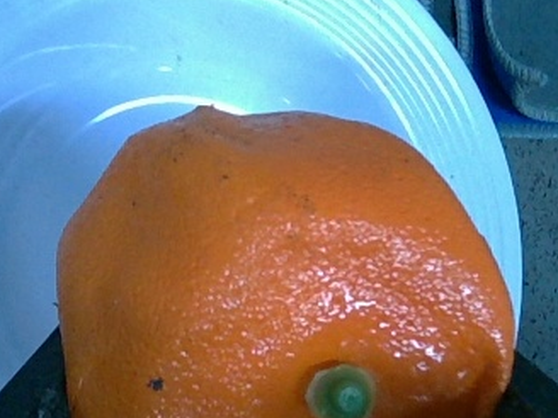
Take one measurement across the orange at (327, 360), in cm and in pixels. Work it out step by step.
True size ~ 5.3 cm
Endpoints: (67, 360), (511, 360)
Size in pixels = 511 - 67 = 444 px
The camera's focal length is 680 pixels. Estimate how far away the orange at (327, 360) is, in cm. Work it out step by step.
Distance = focal length * true size / size in pixels = 680 * 5.3 / 444 = 8.1 cm
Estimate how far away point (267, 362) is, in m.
0.076
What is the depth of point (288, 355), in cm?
7.6
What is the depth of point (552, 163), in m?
0.276
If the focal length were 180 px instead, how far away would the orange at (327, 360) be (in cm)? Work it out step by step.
Distance = focal length * true size / size in pixels = 180 * 5.3 / 444 = 2.1 cm
